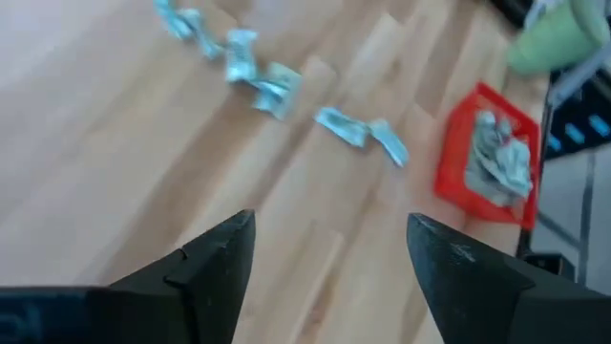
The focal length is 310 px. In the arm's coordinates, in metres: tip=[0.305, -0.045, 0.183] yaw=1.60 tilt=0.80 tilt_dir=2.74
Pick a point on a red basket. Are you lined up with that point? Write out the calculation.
Red basket: pixel (482, 99)
Where the gripper would land, going straight down: (235, 265)
Gap right in the image: about 0.281 m
Gap up in the image: about 0.206 m
Image right, in the arm's axes = (cos(yaw), sin(yaw)) = (cos(1.60), sin(1.60)) = (-0.029, 1.000)
Image up, in the arm's axes = (-sin(yaw), cos(yaw)) = (-1.000, -0.029)
Move = gap right * image right + gap up * image up = 0.281 * (-0.029, 1.000) + 0.206 * (-1.000, -0.029) = (-0.214, 0.275) m
New position = tip + move = (0.305, -0.045) + (-0.214, 0.275) = (0.091, 0.230) m
Distance to move = sqrt((-0.214)^2 + 0.275^2) = 0.348 m
Lined up (within 0.02 m)? 0.348 >= 0.02, so no
